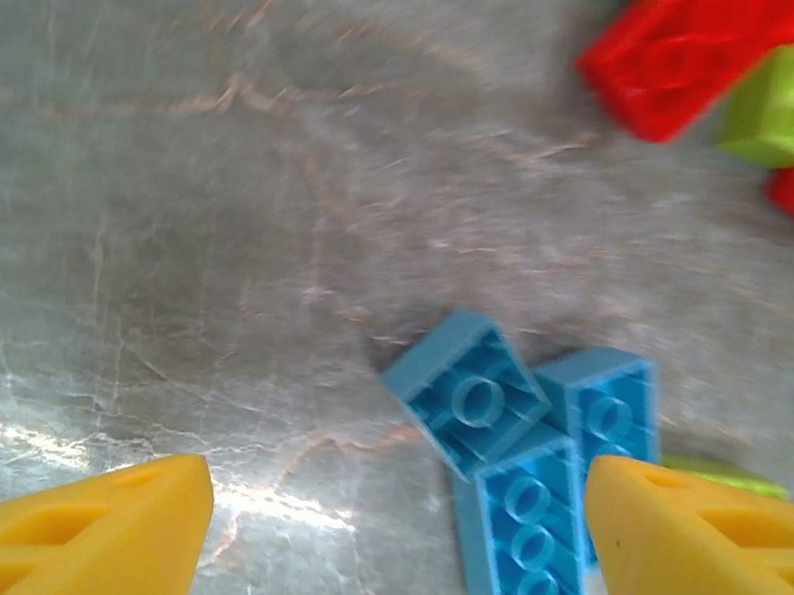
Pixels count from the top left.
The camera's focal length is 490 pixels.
Input: Which direction should a lid resting on the blue brick located at column 475, row 399 be shifted in the image to cover the green lego located at column 759, row 123 instead, right or left?
Output: right
Input: Listing them right to left as the camera sees them, which should I name first, the green lego located at column 759, row 123 or the blue brick located at column 475, row 399?
Output: the green lego
Input: Suppose the image is cut down the middle and the two halves trade places. Would the red lego located at column 782, row 186 then sit in the left-hand half?
Output: yes
Input: After rotating the image 180 degrees, would the green lego located at column 759, row 123 be shown lower than the blue brick located at column 475, row 399?
Output: yes
